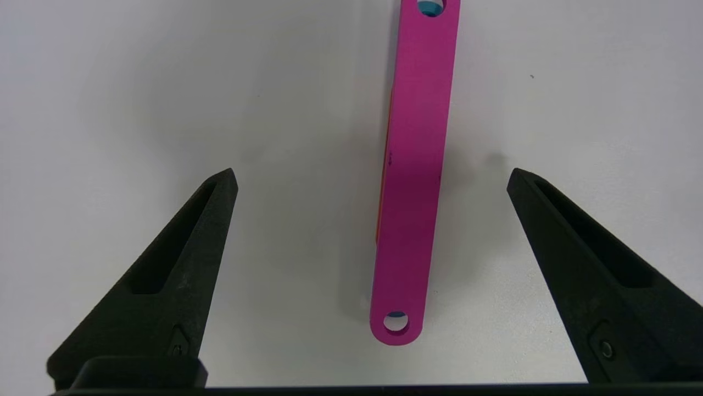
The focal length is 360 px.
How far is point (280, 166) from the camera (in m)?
0.139
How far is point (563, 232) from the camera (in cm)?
8.9
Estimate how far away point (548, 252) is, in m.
0.097
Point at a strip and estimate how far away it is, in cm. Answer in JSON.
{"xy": [412, 181], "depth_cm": 12.0}
